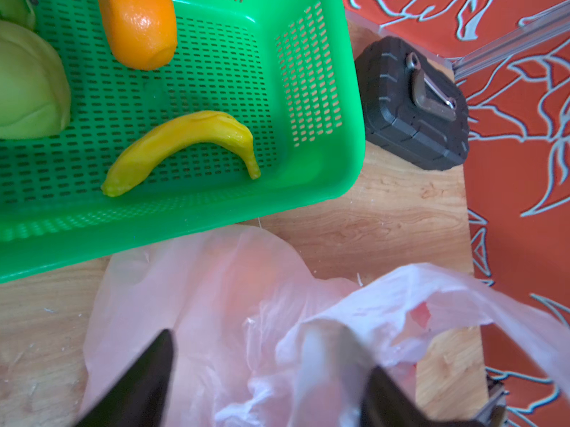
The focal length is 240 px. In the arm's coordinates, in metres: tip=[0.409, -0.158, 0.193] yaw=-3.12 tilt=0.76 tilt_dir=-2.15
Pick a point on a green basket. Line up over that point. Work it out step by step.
Green basket: pixel (127, 235)
Where the gripper would land: (170, 279)
Gap right in the image ≈ -0.043 m
Gap up in the image ≈ 0.040 m
Image right, in the arm's axes = (cos(yaw), sin(yaw)) = (cos(-3.12), sin(-3.12)) = (-1.000, -0.022)
Image up, in the arm's axes = (-sin(yaw), cos(yaw)) = (0.022, -1.000)
Move = gap right * image right + gap up * image up = -0.043 * (-1.000, -0.022) + 0.040 * (0.022, -1.000) = (0.044, -0.039) m
Goal = tip + move = (0.409, -0.158) + (0.044, -0.039) = (0.453, -0.197) m
Length of the move = sqrt(0.044^2 + (-0.039)^2) = 0.059 m
Lined up before the move (within 0.02 m)? 0.059 >= 0.02, so no
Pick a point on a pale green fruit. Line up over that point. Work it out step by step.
Pale green fruit: pixel (0, 81)
Where the gripper would land: (170, 279)
Gap right in the image ≈ -0.117 m
Gap up in the image ≈ 0.128 m
Image right, in the arm's axes = (cos(yaw), sin(yaw)) = (cos(-3.12), sin(-3.12)) = (-1.000, -0.022)
Image up, in the arm's axes = (-sin(yaw), cos(yaw)) = (0.022, -1.000)
Move = gap right * image right + gap up * image up = -0.117 * (-1.000, -0.022) + 0.128 * (0.022, -1.000) = (0.120, -0.125) m
Goal = tip + move = (0.409, -0.158) + (0.120, -0.125) = (0.529, -0.283) m
Length of the move = sqrt(0.120^2 + (-0.125)^2) = 0.173 m
Lined up before the move (within 0.02 m)? 0.173 >= 0.02, so no
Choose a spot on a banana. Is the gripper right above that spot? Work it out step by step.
Banana: pixel (179, 142)
Where the gripper would land: (170, 279)
Gap right in the image ≈ -0.004 m
Gap up in the image ≈ 0.122 m
Image right, in the arm's axes = (cos(yaw), sin(yaw)) = (cos(-3.12), sin(-3.12)) = (-1.000, -0.022)
Image up, in the arm's axes = (-sin(yaw), cos(yaw)) = (0.022, -1.000)
Move = gap right * image right + gap up * image up = -0.004 * (-1.000, -0.022) + 0.122 * (0.022, -1.000) = (0.007, -0.122) m
Goal = tip + move = (0.409, -0.158) + (0.007, -0.122) = (0.416, -0.280) m
Length of the move = sqrt(0.007^2 + (-0.122)^2) = 0.122 m
Lined up (within 0.02 m)? 0.122 >= 0.02, so no
